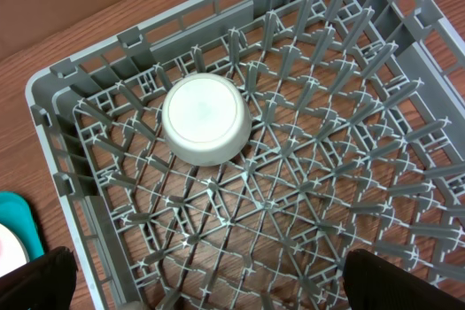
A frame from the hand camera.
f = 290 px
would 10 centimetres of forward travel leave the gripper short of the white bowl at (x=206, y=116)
Yes.
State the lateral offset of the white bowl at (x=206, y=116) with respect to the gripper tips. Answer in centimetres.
0.4 centimetres left.
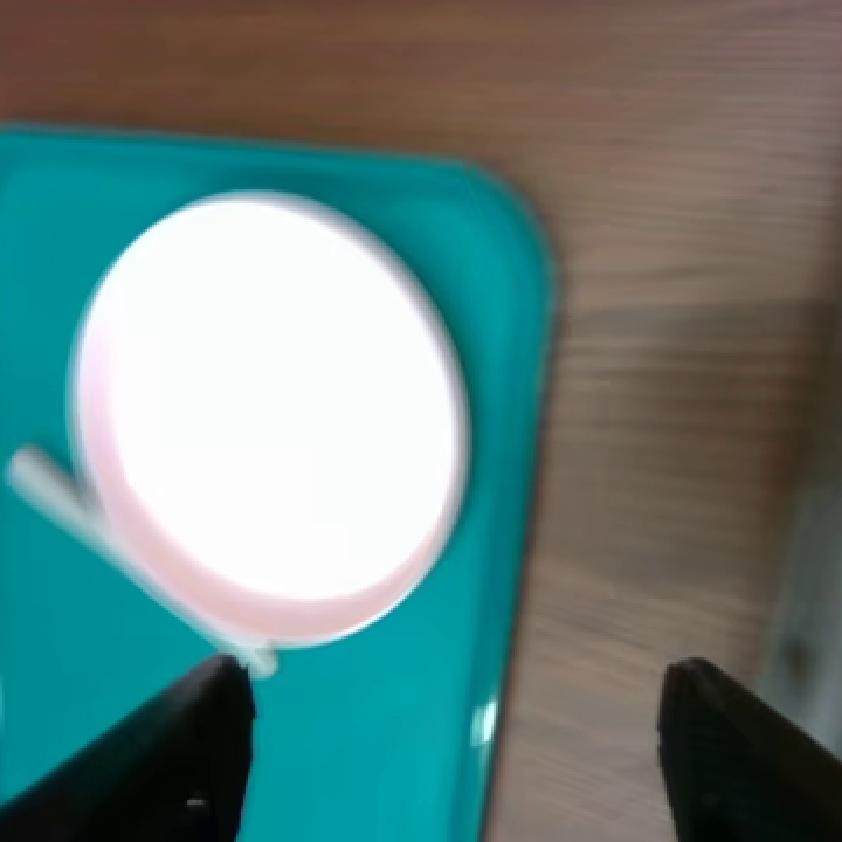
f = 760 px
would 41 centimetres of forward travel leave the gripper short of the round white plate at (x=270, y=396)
No.
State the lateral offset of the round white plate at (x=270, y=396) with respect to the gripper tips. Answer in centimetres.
8.0 centimetres left.
